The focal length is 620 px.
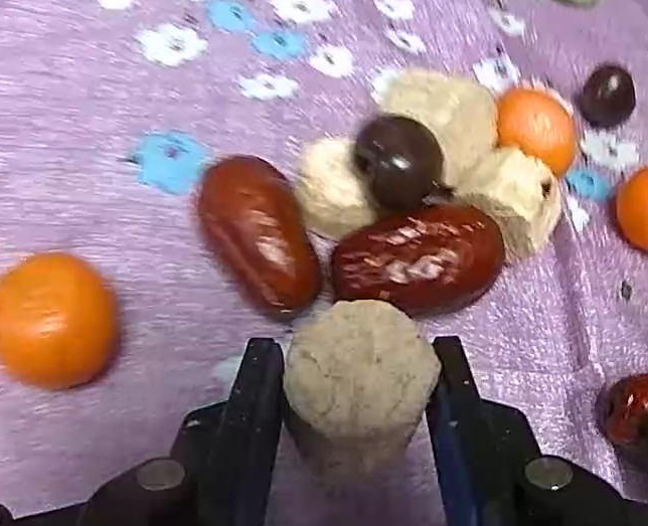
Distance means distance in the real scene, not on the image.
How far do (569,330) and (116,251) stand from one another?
14.1cm

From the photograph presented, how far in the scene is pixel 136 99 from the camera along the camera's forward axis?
214 mm

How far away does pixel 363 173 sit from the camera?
17.8 cm

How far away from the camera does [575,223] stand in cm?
21.4

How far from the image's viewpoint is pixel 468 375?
105mm

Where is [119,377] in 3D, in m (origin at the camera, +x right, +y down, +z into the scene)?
(-0.053, 0.031, 0.155)

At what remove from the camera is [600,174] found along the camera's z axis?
0.761ft

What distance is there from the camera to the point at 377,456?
10.9 cm

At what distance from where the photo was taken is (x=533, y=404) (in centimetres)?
16.8

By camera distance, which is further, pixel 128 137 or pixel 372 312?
pixel 128 137

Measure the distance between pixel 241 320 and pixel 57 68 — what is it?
12.9 cm

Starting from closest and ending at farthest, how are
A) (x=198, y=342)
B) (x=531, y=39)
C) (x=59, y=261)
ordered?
(x=59, y=261) → (x=198, y=342) → (x=531, y=39)

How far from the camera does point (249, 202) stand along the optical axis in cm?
16.2

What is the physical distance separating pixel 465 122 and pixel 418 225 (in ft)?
0.144

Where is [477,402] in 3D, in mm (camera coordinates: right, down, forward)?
(25, 23, 97)

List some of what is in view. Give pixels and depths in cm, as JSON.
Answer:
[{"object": "loose orange", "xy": [50, 317], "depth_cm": 13.5}]

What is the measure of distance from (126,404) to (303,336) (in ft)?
0.224

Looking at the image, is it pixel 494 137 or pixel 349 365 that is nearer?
pixel 349 365
